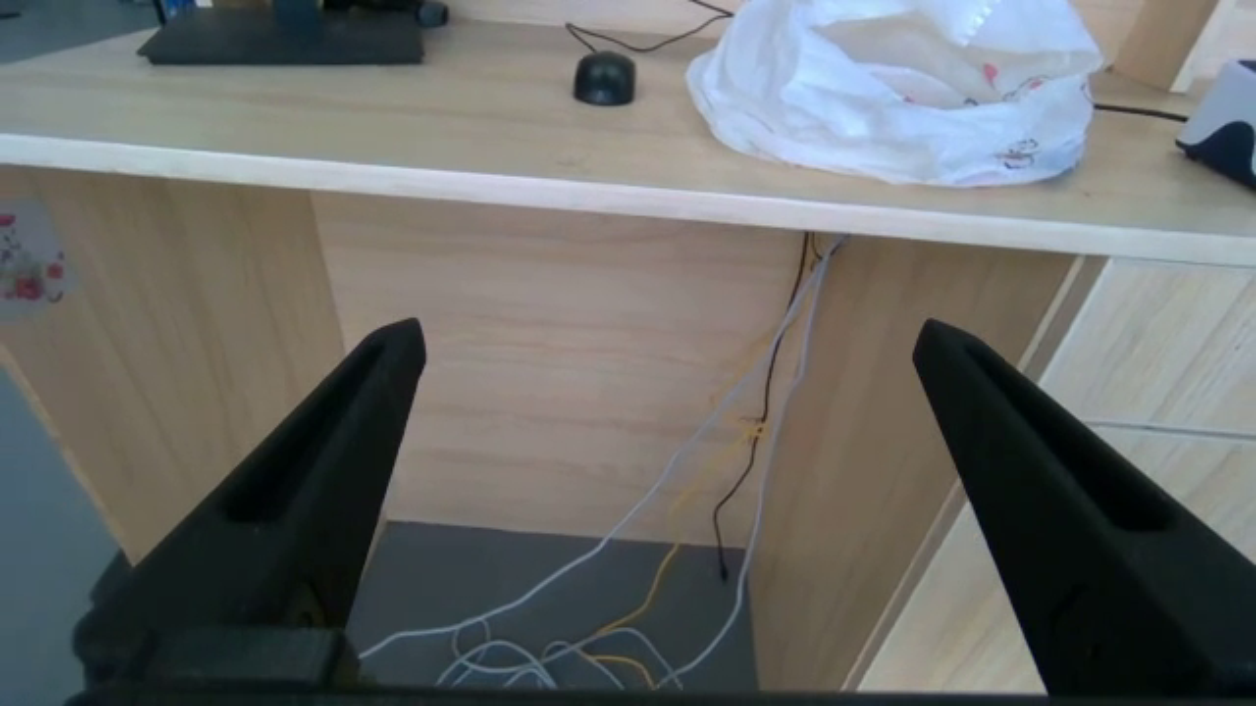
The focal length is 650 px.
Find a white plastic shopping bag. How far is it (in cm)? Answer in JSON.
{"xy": [884, 91], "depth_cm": 32.5}
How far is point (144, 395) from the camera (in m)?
0.61
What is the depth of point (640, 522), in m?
1.20
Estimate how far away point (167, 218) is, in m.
0.61
